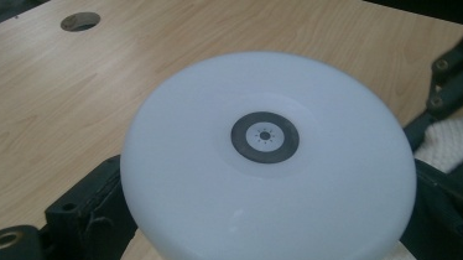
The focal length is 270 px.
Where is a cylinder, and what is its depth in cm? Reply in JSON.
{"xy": [264, 186], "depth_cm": 5.9}
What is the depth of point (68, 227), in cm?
6.2
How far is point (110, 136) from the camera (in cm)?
23.2
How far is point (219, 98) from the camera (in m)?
0.07
